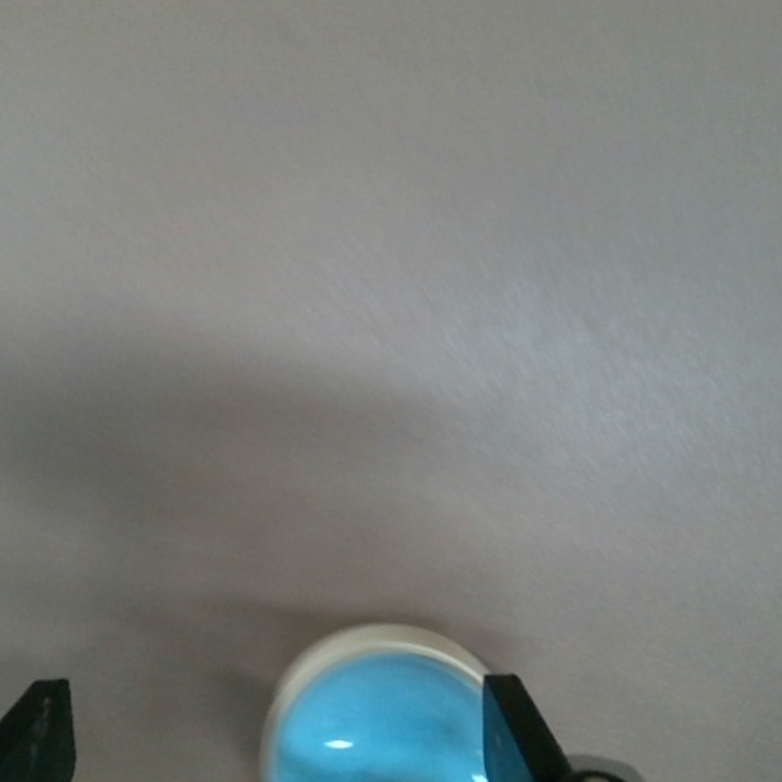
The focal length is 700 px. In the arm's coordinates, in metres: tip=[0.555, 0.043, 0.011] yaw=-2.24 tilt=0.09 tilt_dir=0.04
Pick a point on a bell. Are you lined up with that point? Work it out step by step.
Bell: at (377, 757)
Where the gripper would land: (277, 689)
Offset right in the picture ≈ 0.023 m
Offset up in the picture ≈ -0.010 m
Picture right, in the arm's axes = (cos(yaw), sin(yaw)) = (cos(-2.24), sin(-2.24)) = (-0.620, -0.784)
Picture up, in the arm's axes = (-sin(yaw), cos(yaw)) = (0.784, -0.620)
Move = offset right · picture right + offset up · picture up = 0.023 · (-0.620, -0.784) + (-0.010) · (0.784, -0.620) = (-0.022, -0.012) m
Goal = tip + move = (0.555, 0.043) + (-0.022, -0.012) = (0.533, 0.031) m
Distance to move = √((-0.022)² + (-0.012)²) = 0.025 m
Lined up (within 0.02 m)? 0.025 ≥ 0.02, so no
